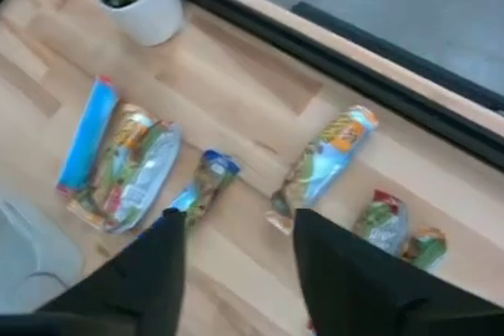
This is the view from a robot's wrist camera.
Suppose the tan bar seen at [327, 158] were carried across to the other side of the gripper. Would the gripper then be to the left of it, as the camera sees it?
=> no
To make the blue-ended bar seen at [202, 184] bump the tan bar seen at [327, 158] by a sideways shove, should the shove go leftward or rightward, as the camera sees it?
=> rightward
